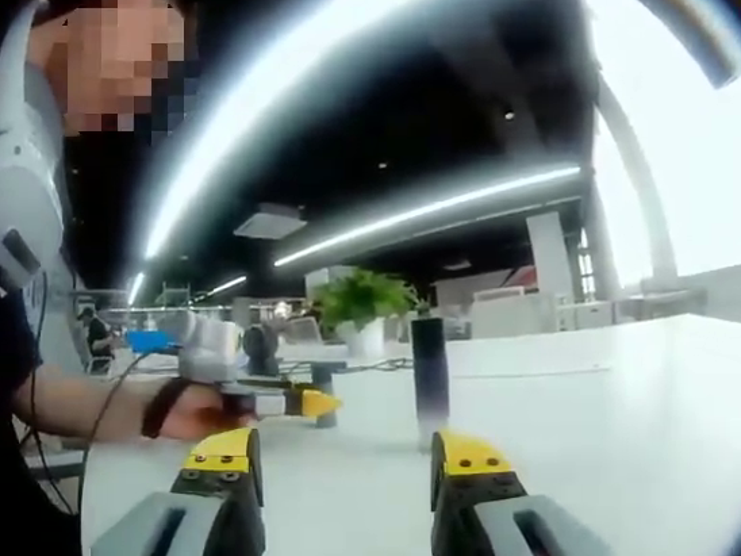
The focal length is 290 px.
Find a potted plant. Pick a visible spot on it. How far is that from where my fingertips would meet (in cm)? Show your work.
Where the fingertips would meet: at (380, 414), depth: about 12.8 cm
Potted plant: at (363, 298), depth: about 95.1 cm
Ahead = object depth - fingertip depth = 95.1 - 12.8 = 82.3 cm
Right of the fingertips: about 0.8 cm
Down from the fingertips: about -5.1 cm
Distance = sqrt(ahead^2 + right^2 + down^2) = sqrt(82.3^2 + 0.8^2 + (-5.1)^2) = 82.5 cm
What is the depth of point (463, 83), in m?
1.803
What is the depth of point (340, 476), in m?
0.198
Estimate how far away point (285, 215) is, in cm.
376.8
